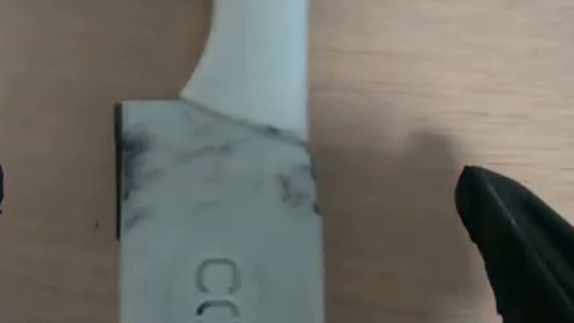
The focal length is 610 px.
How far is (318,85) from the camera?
0.605ft

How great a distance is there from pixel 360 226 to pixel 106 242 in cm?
7.1

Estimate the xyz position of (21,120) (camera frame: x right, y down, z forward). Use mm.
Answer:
(-76, -12, 165)

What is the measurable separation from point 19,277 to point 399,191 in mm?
109

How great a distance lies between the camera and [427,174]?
18.3cm

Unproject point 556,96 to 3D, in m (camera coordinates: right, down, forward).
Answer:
(0.078, -0.019, 0.195)

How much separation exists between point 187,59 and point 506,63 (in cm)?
9.6

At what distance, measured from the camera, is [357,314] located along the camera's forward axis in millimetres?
167

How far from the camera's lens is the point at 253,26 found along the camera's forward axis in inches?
6.00

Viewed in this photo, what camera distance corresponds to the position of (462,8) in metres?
0.199

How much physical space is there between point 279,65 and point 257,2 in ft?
0.056

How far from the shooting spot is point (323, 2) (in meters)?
0.192

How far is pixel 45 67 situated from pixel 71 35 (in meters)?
0.012

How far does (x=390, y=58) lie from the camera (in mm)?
192

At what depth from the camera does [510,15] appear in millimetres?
200

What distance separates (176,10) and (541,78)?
0.111 meters

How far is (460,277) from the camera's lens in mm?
176

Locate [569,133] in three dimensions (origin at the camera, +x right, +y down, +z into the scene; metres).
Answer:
(0.081, -0.008, 0.193)
